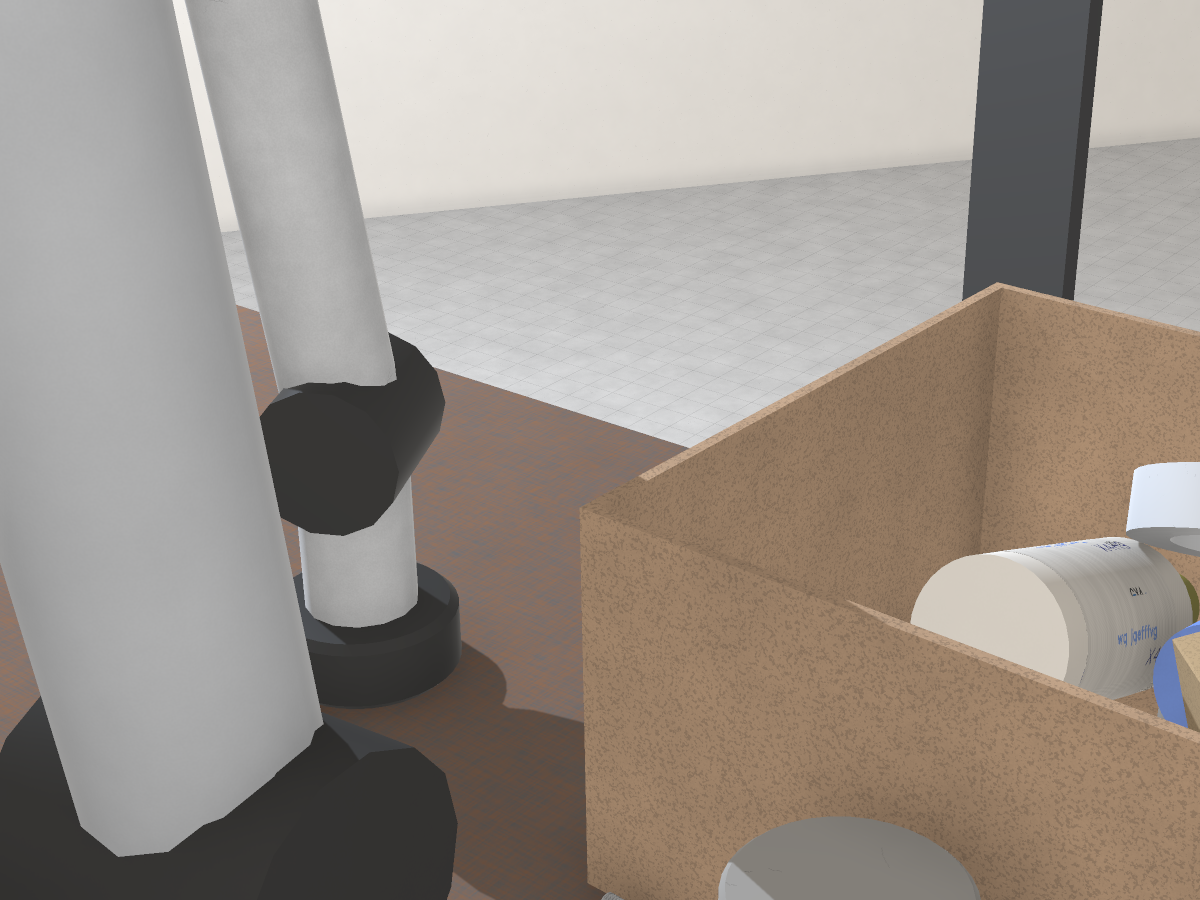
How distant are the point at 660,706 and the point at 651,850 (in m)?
0.068

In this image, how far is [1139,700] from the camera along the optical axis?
87.3cm

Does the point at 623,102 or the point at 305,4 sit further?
the point at 623,102

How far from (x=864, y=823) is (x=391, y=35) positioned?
2.999 m

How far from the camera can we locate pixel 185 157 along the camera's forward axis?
0.459m

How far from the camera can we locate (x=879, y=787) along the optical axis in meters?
0.640

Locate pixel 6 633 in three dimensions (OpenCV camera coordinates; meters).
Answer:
(-0.297, 0.092, 0.949)

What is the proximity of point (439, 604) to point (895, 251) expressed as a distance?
2.577m

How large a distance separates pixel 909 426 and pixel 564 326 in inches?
87.62

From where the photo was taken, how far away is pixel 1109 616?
680mm

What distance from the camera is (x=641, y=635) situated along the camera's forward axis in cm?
69.3

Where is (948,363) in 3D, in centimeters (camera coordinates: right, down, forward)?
(16.0, -4.0, 86.9)

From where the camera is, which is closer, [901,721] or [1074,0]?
[901,721]

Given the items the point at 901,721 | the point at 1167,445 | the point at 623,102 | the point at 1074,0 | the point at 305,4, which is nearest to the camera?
the point at 901,721

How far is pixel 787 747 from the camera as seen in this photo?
662mm

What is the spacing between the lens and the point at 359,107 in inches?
137.38

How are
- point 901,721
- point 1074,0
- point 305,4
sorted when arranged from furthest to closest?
point 1074,0 → point 305,4 → point 901,721

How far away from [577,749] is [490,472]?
28.9 centimetres

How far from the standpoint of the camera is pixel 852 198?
3645 mm

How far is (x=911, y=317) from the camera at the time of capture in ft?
10.101

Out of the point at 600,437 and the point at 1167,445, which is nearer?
the point at 1167,445

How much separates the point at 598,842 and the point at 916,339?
0.865ft

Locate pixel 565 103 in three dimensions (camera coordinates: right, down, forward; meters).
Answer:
(-0.065, -0.656, 3.589)
